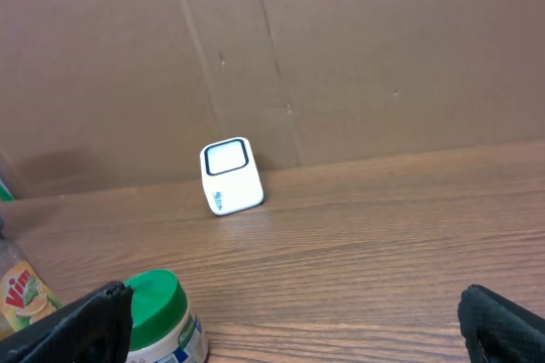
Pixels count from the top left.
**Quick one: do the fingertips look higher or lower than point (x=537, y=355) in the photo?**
The fingertips are higher in the photo.

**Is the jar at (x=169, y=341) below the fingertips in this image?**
Yes.

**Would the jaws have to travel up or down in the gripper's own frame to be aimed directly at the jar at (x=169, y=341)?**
Shift down.

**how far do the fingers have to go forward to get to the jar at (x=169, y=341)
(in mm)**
Still 107 mm.

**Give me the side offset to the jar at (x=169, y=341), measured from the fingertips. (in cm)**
Looks like 10.7 cm left.

